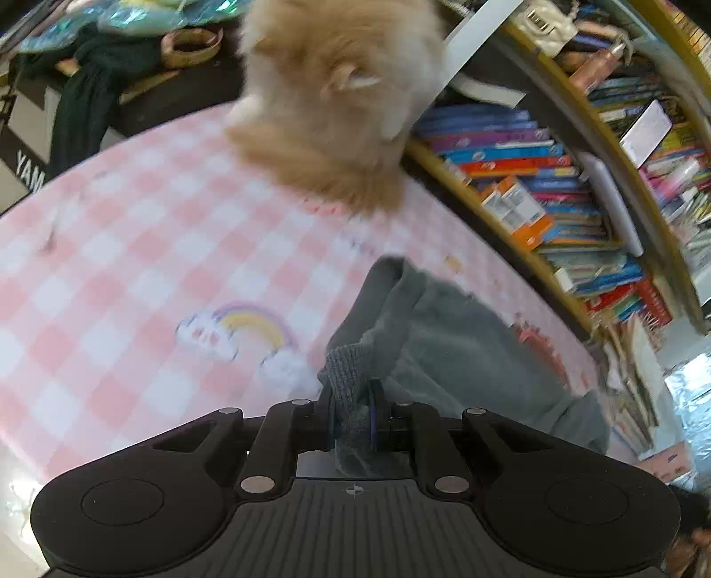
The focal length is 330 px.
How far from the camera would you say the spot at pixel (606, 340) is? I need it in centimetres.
60.5 centimetres

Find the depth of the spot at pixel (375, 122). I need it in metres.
0.328 metres

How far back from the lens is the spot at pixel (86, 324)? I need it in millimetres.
150 millimetres

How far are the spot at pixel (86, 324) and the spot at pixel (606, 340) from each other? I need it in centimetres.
87.0 centimetres

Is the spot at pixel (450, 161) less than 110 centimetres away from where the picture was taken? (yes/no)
Yes

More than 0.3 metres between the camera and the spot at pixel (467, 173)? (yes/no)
Yes

